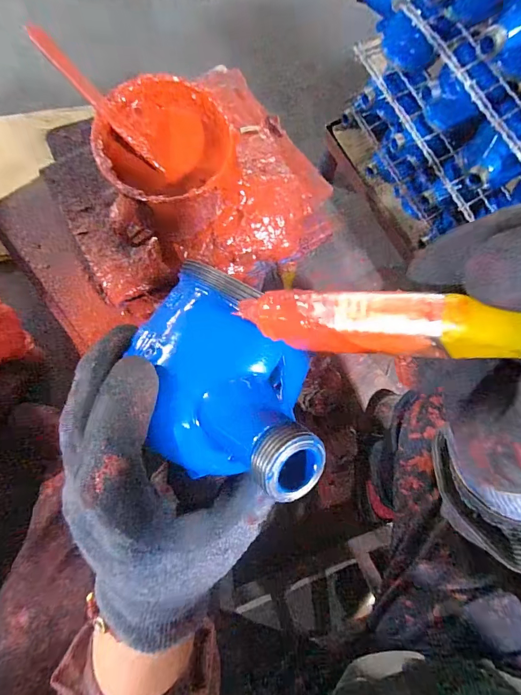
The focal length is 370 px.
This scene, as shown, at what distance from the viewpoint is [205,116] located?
0.408 meters

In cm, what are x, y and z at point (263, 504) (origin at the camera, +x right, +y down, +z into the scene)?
(0.2, 7.9, 18.6)

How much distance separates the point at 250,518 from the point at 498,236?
157 millimetres

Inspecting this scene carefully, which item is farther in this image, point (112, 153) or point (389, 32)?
point (389, 32)

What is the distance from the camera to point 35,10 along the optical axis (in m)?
1.038

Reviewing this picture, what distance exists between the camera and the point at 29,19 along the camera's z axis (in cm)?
104.2

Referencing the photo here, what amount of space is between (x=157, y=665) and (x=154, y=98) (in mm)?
478

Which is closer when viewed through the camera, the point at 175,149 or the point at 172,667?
the point at 172,667

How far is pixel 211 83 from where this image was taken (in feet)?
1.630

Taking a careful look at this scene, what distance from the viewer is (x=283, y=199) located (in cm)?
44.4

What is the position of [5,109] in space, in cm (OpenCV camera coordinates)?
(-77.9, -72.5, 112.5)

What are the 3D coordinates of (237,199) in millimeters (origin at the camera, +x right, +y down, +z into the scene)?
(-26, -167, 416)

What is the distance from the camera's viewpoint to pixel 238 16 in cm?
102.0

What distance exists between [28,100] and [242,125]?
107.5 cm

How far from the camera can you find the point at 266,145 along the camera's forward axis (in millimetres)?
476

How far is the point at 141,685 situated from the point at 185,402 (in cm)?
17.5

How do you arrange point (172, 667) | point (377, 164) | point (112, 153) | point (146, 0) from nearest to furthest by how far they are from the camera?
point (172, 667)
point (112, 153)
point (377, 164)
point (146, 0)

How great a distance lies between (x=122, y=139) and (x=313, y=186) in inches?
9.71

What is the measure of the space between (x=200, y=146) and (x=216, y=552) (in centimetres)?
40.5

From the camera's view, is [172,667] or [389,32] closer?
[172,667]

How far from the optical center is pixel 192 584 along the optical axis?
18.3 cm

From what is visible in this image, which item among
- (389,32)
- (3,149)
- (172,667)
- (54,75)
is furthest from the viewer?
(54,75)

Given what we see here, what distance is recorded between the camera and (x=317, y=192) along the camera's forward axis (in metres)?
0.504
